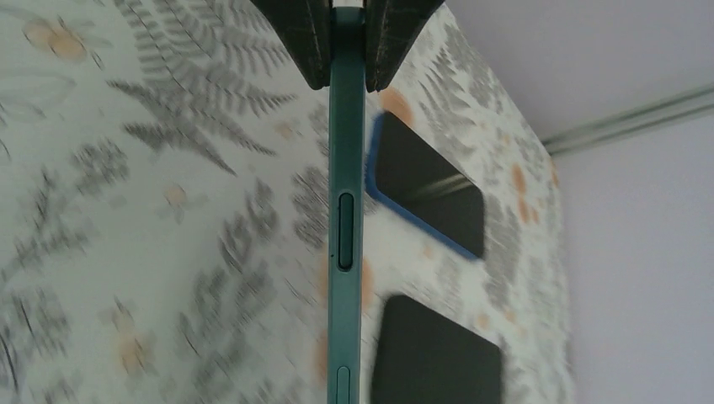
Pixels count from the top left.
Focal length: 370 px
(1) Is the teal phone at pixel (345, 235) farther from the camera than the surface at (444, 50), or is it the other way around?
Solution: The surface at (444, 50)
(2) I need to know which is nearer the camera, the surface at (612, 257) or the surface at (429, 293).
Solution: The surface at (429, 293)
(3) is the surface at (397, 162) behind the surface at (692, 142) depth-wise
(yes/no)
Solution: No
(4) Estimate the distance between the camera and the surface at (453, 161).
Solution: 0.337 metres
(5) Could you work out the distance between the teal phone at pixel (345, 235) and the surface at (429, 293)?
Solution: 0.200 metres
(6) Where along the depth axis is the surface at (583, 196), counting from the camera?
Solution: 0.558 metres
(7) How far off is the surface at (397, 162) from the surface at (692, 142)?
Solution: 0.490 metres
